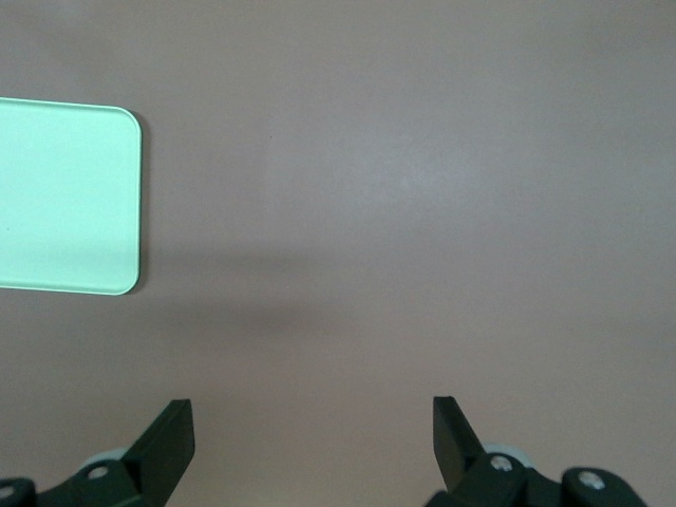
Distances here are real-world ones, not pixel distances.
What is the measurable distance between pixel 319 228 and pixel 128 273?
285 millimetres

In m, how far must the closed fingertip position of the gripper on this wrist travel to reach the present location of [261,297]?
0.450

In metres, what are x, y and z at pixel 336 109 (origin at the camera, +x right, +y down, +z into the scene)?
(-0.006, -0.204, 0.572)

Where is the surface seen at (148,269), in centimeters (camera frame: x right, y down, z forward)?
(-28.1, 2.1, 59.4)

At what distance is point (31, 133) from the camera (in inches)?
22.35

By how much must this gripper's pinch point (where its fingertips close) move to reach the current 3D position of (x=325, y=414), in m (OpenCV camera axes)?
(-0.012, 0.183, 0.458)

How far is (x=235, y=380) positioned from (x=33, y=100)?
1.602 ft

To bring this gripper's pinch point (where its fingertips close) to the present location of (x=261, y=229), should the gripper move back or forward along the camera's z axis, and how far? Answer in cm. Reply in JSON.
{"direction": "forward", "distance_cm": 42.6}

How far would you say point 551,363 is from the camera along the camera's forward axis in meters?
0.617

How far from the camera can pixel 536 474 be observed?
4.15 inches

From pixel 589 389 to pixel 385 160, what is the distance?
18.49 inches

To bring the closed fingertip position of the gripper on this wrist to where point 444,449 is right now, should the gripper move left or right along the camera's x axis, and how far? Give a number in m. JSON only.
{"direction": "right", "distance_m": 0.045}

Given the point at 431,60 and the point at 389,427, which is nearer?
the point at 431,60

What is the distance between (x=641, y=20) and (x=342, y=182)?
469 millimetres

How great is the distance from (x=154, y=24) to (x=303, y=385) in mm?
553

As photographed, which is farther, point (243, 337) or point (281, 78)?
point (243, 337)

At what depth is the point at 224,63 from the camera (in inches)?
22.17

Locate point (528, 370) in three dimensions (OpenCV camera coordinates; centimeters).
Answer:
(28.6, 17.5, 61.8)

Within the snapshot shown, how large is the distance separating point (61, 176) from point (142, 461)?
599mm

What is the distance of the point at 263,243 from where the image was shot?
592 mm

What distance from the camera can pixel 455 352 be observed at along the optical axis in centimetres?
61.3

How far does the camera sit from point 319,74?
22.30 inches

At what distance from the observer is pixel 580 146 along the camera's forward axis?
1.906 feet

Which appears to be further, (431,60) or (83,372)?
(83,372)

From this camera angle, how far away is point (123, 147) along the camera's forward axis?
572 mm
